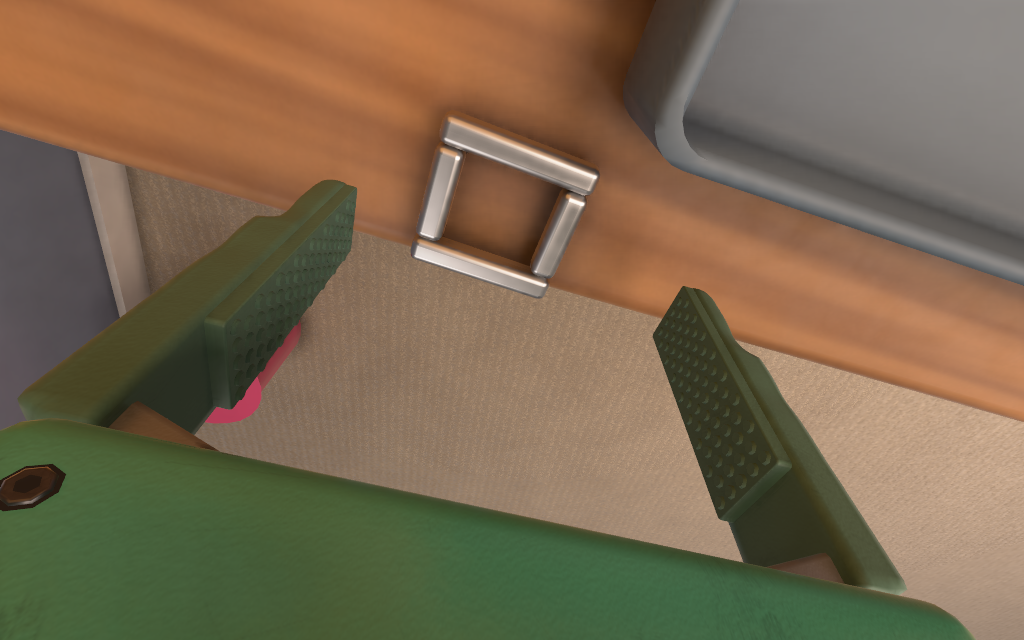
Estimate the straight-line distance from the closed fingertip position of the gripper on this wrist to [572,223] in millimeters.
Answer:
30

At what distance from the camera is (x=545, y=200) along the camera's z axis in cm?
17.0

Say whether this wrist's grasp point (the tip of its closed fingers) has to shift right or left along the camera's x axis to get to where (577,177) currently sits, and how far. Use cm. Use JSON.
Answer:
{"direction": "right", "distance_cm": 2.0}

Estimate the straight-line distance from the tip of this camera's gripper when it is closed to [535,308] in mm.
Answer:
1065

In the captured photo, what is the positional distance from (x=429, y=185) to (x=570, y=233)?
0.052m

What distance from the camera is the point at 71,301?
1009mm

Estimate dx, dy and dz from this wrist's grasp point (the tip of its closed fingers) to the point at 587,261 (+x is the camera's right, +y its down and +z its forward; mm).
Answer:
(29, -7, 39)

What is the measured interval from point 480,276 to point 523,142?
52 mm

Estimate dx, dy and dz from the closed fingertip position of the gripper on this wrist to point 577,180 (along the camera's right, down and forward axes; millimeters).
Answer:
(20, -30, 5)

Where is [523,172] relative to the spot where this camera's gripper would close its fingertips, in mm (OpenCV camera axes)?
(2, -33, 5)

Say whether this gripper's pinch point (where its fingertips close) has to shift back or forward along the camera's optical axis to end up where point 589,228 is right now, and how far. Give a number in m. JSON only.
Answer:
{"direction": "forward", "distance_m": 0.031}

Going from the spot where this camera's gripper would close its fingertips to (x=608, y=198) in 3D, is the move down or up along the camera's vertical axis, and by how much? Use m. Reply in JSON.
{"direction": "up", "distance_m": 0.029}

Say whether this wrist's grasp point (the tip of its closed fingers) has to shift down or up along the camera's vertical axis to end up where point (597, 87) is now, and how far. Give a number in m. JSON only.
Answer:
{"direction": "up", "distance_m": 0.059}

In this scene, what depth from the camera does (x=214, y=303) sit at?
7.7cm

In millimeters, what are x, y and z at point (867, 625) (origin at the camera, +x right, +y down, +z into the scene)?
(40, 34, 51)

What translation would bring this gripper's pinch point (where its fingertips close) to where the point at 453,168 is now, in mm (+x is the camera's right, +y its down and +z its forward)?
(-21, -34, 5)

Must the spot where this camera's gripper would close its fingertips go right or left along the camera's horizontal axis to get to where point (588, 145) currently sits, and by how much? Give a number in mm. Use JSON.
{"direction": "right", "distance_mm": 25}

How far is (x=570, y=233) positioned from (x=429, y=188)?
5.2 cm

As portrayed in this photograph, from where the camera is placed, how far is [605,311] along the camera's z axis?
3.951ft

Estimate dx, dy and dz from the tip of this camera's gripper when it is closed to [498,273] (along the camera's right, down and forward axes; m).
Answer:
(-0.007, -0.001, 0.027)
